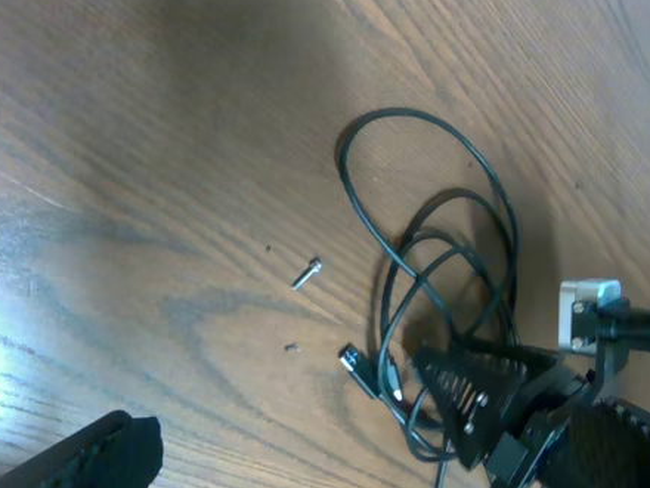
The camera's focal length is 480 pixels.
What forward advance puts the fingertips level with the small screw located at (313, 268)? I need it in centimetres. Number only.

20.3

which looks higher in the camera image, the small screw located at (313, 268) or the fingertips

the small screw located at (313, 268)

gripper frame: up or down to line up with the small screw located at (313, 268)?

down

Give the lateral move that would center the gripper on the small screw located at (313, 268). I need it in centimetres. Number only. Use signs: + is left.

3.0

